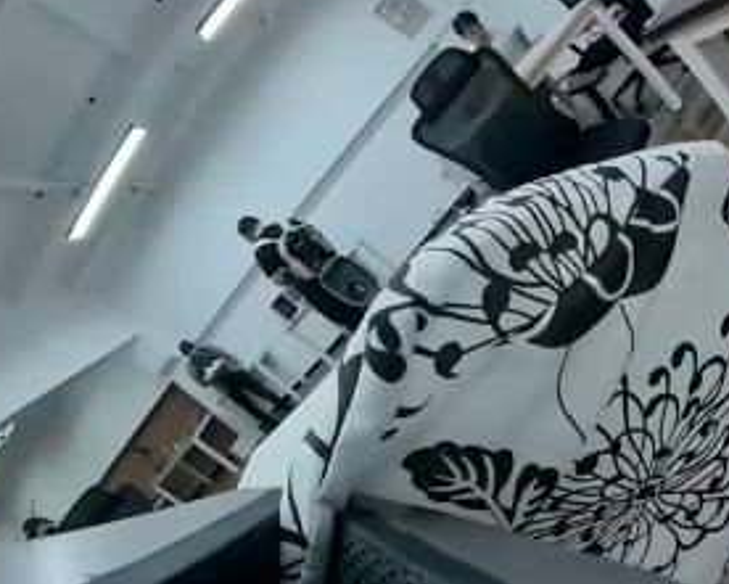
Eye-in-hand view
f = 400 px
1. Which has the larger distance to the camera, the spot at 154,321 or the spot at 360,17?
the spot at 154,321
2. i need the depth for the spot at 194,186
4.44 m
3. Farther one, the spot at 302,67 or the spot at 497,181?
the spot at 302,67
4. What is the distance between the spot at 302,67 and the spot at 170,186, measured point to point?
2.11 m
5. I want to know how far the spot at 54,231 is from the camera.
3.31 m
